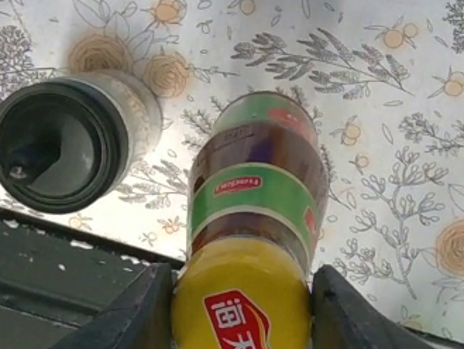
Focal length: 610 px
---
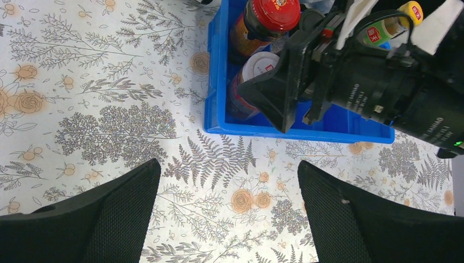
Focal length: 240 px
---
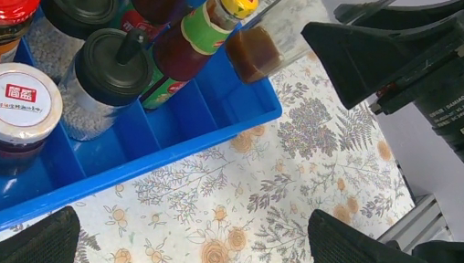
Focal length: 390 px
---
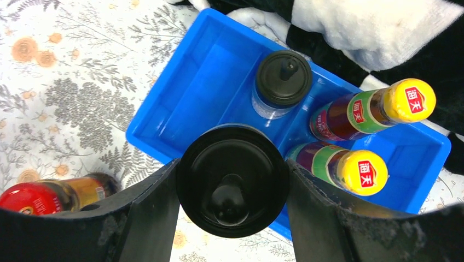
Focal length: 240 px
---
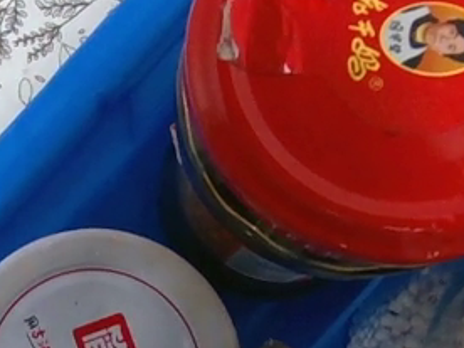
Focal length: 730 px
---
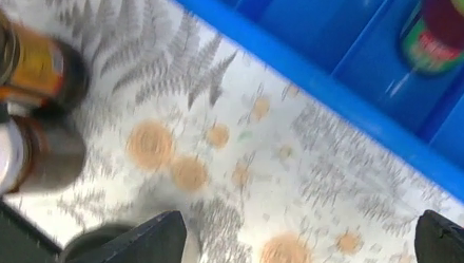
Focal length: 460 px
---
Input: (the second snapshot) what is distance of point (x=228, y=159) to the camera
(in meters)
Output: approx. 0.392 m
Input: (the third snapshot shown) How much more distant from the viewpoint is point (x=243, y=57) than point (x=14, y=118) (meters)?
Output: approx. 0.133 m
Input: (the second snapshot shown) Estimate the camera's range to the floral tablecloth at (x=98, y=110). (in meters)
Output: approx. 0.324 m
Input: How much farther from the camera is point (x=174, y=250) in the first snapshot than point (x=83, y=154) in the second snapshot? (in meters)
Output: 0.095 m
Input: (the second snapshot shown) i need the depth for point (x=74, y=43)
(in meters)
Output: approx. 0.319 m
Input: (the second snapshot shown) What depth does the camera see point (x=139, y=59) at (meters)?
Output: approx. 0.351 m
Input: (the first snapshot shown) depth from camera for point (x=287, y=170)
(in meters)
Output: approx. 0.186 m
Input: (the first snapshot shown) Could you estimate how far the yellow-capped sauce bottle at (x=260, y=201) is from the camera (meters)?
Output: approx. 0.166 m
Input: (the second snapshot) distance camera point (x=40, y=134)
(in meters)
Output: approx. 0.296 m
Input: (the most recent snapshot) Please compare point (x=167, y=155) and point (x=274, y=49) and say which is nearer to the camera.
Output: point (x=274, y=49)
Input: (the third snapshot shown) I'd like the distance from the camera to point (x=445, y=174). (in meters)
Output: approx. 0.816 m
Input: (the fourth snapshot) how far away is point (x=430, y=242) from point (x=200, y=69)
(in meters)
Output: approx. 0.368 m
